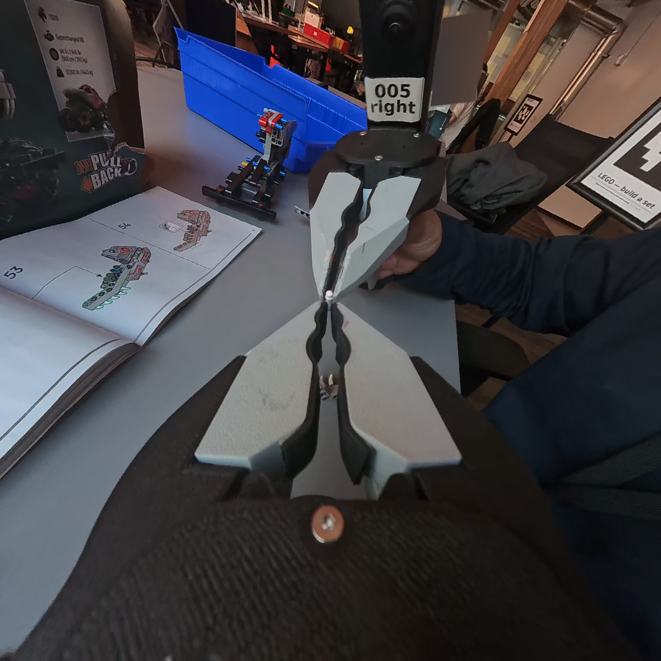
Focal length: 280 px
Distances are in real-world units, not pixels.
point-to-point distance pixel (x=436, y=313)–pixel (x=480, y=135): 303.8 centimetres
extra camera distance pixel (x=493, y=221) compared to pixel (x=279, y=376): 90.7 centimetres
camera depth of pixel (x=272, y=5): 271.1 centimetres
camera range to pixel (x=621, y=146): 73.6 centimetres
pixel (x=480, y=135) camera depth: 249.9 centimetres
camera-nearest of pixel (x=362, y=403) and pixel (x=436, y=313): pixel (x=362, y=403)
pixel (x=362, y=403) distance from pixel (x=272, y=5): 418.0 centimetres
